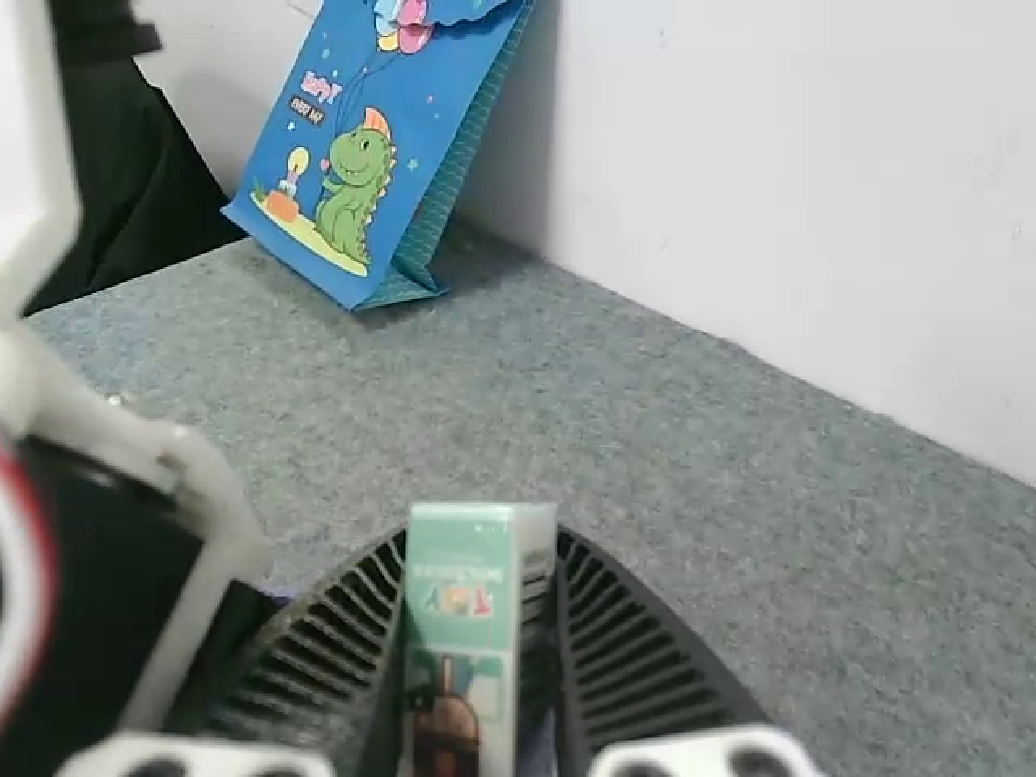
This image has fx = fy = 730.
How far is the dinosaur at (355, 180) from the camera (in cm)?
53.7
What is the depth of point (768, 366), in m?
0.470
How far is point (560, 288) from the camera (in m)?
0.547
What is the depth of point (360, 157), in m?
0.546
